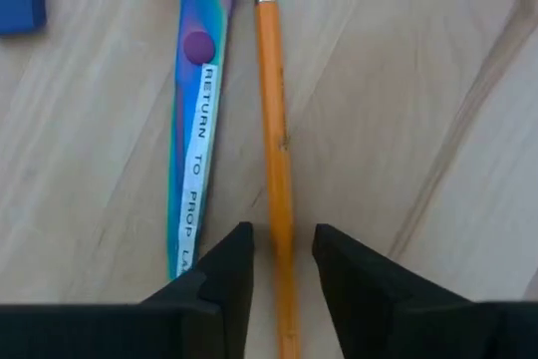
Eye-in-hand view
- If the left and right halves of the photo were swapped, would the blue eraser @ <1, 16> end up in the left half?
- no
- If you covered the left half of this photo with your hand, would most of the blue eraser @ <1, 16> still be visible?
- no
